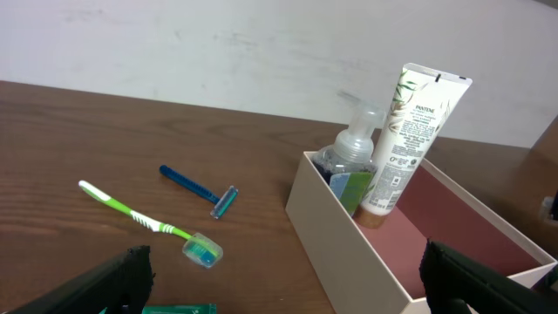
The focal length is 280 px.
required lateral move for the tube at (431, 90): right
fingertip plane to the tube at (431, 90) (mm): 228
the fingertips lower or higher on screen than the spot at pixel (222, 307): higher
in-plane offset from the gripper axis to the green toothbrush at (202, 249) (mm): 80 left, 138 down
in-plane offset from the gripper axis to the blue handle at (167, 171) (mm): 153 left, 111 down
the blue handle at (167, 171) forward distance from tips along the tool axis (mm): 263
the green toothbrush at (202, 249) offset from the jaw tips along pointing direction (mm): 146
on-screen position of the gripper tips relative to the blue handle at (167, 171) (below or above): below
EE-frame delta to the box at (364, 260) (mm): 67 right, 101 down, 96 forward
